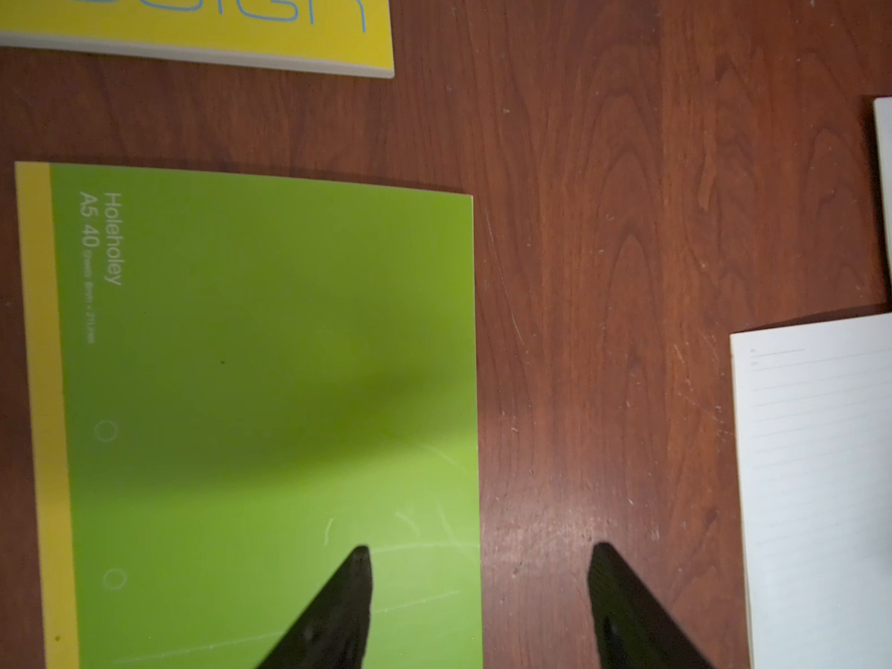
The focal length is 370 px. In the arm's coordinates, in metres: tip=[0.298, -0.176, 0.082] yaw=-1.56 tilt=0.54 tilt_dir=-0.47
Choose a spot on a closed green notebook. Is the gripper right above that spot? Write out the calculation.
Closed green notebook: pixel (260, 360)
Where the gripper would land: (446, 465)
Gap right in the image ≈ -0.070 m
Gap up in the image ≈ 0.044 m
Image right, in the arm's axes = (cos(yaw), sin(yaw)) = (cos(-1.56), sin(-1.56)) = (0.011, -1.000)
Image up, in the arm's axes = (-sin(yaw), cos(yaw)) = (1.000, 0.011)
Move = gap right * image right + gap up * image up = -0.070 * (0.011, -1.000) + 0.044 * (1.000, 0.011) = (0.043, 0.070) m
New position = tip + move = (0.298, -0.176) + (0.043, 0.070) = (0.341, -0.106) m
Length of the move = sqrt(0.043^2 + 0.070^2) = 0.082 m
Lined up (within 0.02 m)? 0.082 >= 0.02, so no
